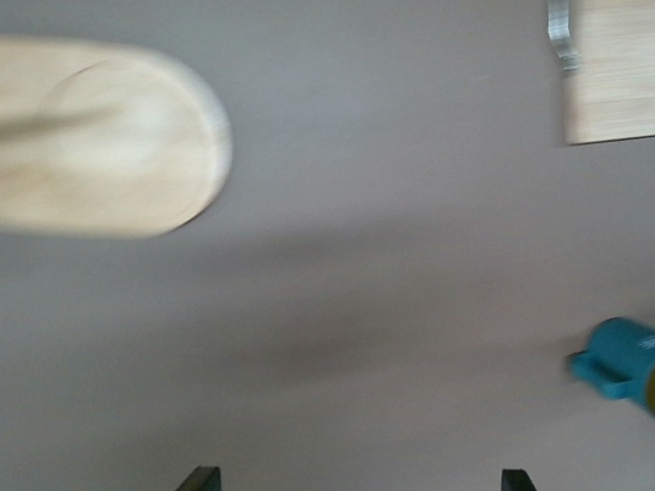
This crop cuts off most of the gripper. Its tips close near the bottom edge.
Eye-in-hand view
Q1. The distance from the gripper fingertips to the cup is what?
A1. 374 mm.

